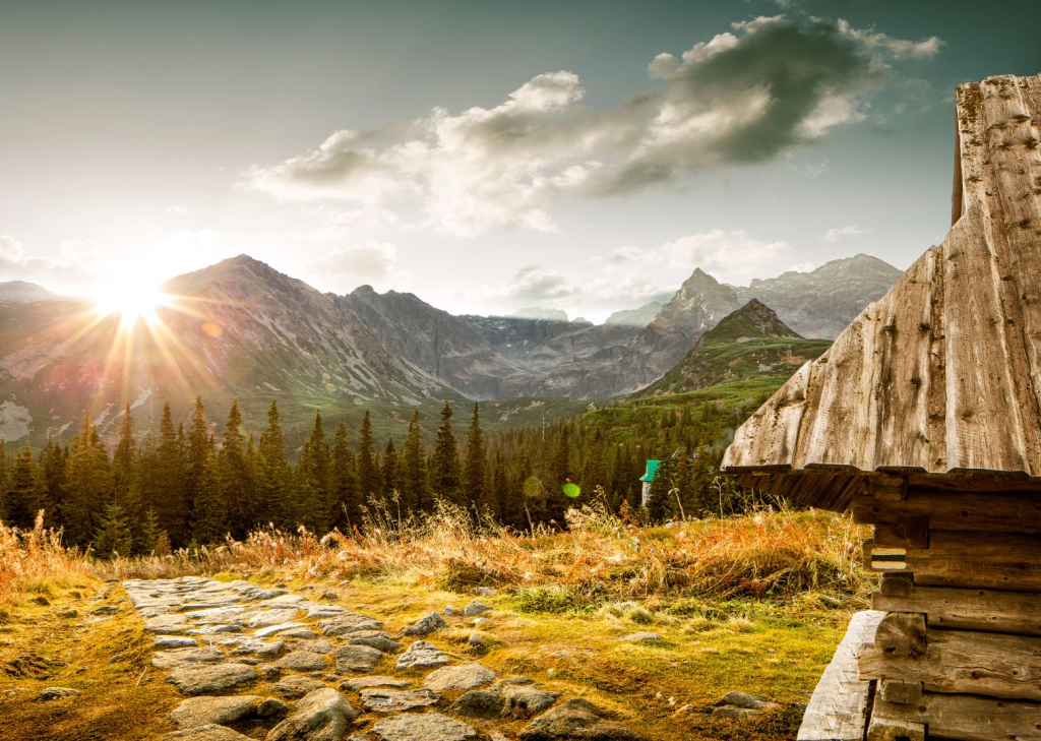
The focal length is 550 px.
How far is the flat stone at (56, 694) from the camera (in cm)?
402.0
